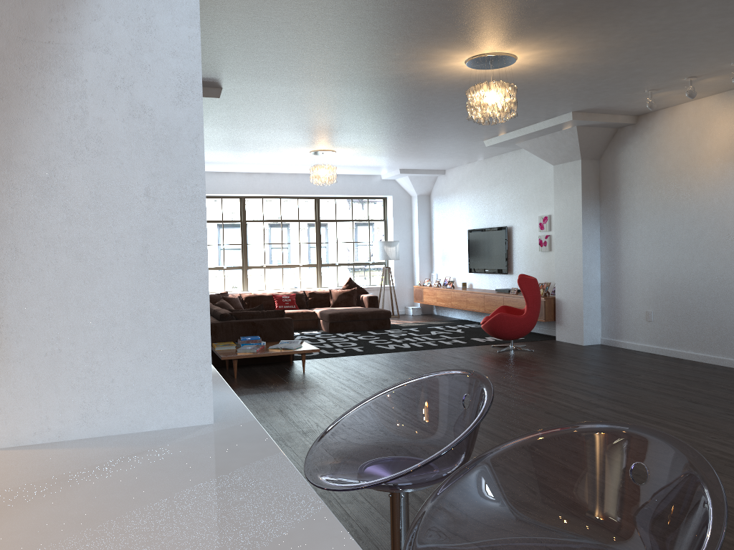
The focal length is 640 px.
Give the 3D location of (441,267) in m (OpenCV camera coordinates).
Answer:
(1.54, -0.16, 13.23)

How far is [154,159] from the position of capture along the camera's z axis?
1.77 meters

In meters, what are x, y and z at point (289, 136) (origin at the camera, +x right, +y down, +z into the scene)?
(-1.08, -1.92, 8.82)

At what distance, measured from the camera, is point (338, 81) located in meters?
6.07

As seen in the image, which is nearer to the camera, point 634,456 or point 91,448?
point 634,456

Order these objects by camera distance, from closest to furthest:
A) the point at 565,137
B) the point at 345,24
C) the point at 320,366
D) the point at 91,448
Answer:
1. the point at 91,448
2. the point at 345,24
3. the point at 320,366
4. the point at 565,137

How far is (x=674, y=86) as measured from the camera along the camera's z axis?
6.58 m

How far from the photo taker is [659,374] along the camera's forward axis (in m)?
6.61

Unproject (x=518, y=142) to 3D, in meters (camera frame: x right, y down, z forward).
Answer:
(2.20, -1.93, 9.23)

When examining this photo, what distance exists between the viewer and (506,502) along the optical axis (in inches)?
49.2

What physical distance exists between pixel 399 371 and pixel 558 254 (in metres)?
3.39

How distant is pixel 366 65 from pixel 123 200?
4.22 meters

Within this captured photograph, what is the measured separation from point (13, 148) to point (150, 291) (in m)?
0.50

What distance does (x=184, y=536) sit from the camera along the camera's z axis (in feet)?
3.62

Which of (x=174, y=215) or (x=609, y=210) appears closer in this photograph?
(x=174, y=215)

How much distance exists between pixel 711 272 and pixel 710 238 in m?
0.39

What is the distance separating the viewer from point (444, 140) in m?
9.42

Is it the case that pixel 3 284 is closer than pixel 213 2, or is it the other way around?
pixel 3 284

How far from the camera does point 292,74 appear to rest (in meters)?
5.81

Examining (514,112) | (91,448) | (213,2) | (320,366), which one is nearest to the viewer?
(91,448)

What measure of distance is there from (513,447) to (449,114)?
6.80 metres

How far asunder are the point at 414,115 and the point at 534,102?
1.41m

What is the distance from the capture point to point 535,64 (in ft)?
18.7
